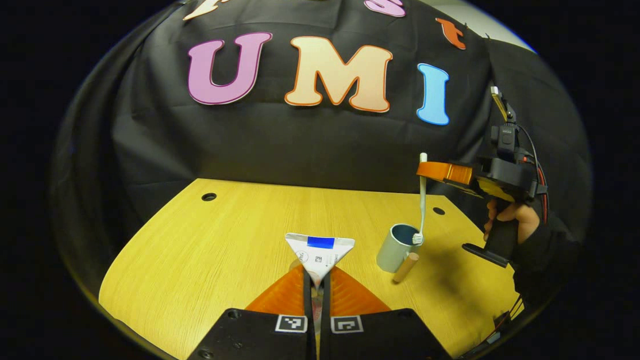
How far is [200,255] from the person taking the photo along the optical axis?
32.1 cm

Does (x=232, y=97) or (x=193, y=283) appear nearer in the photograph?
(x=193, y=283)

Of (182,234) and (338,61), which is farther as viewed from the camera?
(338,61)

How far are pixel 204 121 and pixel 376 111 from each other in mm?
598

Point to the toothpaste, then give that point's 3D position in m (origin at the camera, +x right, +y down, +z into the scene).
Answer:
(320, 253), at (0.001, 0.064, 0.129)

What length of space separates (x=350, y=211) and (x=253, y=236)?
1.026ft

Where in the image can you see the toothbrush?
(421, 200)

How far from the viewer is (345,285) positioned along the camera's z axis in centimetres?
10.3

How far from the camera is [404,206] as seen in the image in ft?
2.080

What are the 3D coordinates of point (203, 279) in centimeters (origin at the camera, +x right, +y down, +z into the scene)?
(-23.7, 22.3, 26.4)

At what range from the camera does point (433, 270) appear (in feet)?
1.125

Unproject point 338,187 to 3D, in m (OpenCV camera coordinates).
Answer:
(0.073, 0.034, 0.710)

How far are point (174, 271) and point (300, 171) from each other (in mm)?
544

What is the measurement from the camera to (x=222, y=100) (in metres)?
0.493

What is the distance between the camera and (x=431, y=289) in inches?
11.22

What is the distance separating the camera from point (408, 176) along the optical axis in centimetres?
69.9

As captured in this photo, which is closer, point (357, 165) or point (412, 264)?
point (412, 264)

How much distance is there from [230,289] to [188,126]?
0.608 m

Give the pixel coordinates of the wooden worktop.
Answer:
(193, 265)

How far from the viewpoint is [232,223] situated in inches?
17.60
